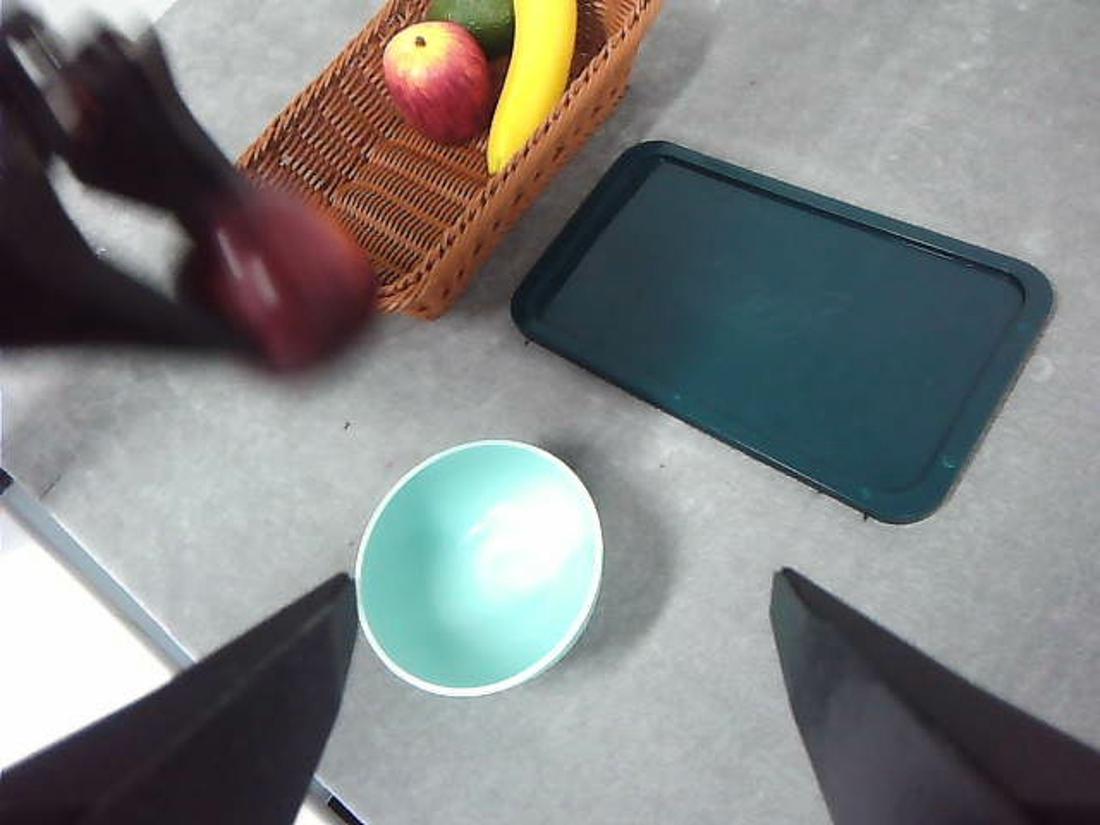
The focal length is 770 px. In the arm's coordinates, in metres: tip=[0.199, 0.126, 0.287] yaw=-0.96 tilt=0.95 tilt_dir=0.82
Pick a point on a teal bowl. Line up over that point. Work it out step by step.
Teal bowl: pixel (480, 566)
Spot straight below the gripper: (727, 781)
Gap right in the image ~ -0.117 m
Gap up in the image ~ 0.104 m
Image right, in the arm's axes = (cos(yaw), sin(yaw)) = (cos(-0.96), sin(-0.96)) = (0.574, -0.819)
Image up, in the arm's axes = (-sin(yaw), cos(yaw)) = (0.819, 0.574)
Move = gap right * image right + gap up * image up = -0.117 * (0.574, -0.819) + 0.104 * (0.819, 0.574) = (0.018, 0.156) m
New position = tip + move = (0.199, 0.126) + (0.018, 0.156) = (0.217, 0.282) m
Length of the move = sqrt(0.018**2 + 0.156**2) = 0.157 m
Lined up before the move (within 0.02 m)? 0.157 >= 0.02, so no
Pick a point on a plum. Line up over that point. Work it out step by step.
Plum: pixel (282, 275)
Spot straight below the gripper: (727, 781)
Gap right in the image ~ -0.093 m
Gap up in the image ~ 0.110 m
Image right, in the arm's axes = (cos(yaw), sin(yaw)) = (cos(-0.96), sin(-0.96)) = (0.574, -0.819)
Image up, in the arm's axes = (-sin(yaw), cos(yaw)) = (0.819, 0.574)
Move = gap right * image right + gap up * image up = -0.093 * (0.574, -0.819) + 0.110 * (0.819, 0.574) = (0.037, 0.139) m
New position = tip + move = (0.199, 0.126) + (0.037, 0.139) = (0.236, 0.265) m
Length of the move = sqrt(0.037**2 + 0.139**2) = 0.144 m
Lined up before the move (within 0.02 m)? 0.144 >= 0.02, so no
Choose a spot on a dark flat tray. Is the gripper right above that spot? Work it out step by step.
Dark flat tray: pixel (793, 327)
Spot straight below the gripper: (727, 781)
Gap right in the image ~ 0.061 m
Gap up in the image ~ 0.226 m
Image right, in the arm's axes = (cos(yaw), sin(yaw)) = (cos(-0.96), sin(-0.96)) = (0.574, -0.819)
Image up, in the arm's axes = (-sin(yaw), cos(yaw)) = (0.819, 0.574)
Move = gap right * image right + gap up * image up = 0.061 * (0.574, -0.819) + 0.226 * (0.819, 0.574) = (0.220, 0.080) m
New position = tip + move = (0.199, 0.126) + (0.220, 0.080) = (0.419, 0.206) m
Length of the move = sqrt(0.220**2 + 0.080**2) = 0.234 m
Lined up (within 0.02 m)? 0.234 >= 0.02, so no
